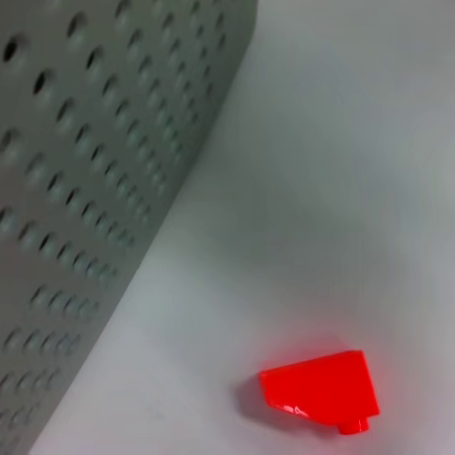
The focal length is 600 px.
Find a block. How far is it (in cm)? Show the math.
Location: (319, 388)
Edge pixels: (278, 409), (373, 386)
Size in pixels = sqrt((373 - 278)^2 + (409 - 386)^2) = 98 px
Real size: about 2.9 cm
Distance from the camera = focal length * real size / size in pixels = 600 * 2.9 / 98 = 17.8 cm
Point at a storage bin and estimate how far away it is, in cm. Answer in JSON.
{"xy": [63, 169], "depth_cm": 10.8}
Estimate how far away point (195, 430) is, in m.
0.19
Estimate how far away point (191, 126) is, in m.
0.17
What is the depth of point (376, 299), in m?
0.20
